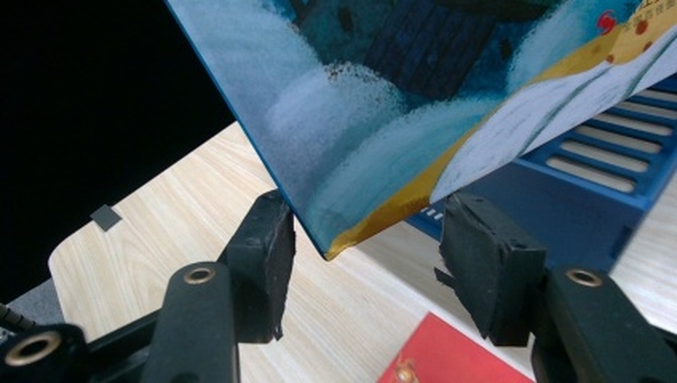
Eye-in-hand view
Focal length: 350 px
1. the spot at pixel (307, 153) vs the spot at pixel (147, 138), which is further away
The spot at pixel (147, 138).
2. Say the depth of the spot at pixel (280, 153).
7.9 cm.
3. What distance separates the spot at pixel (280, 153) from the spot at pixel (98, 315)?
30.2 cm.
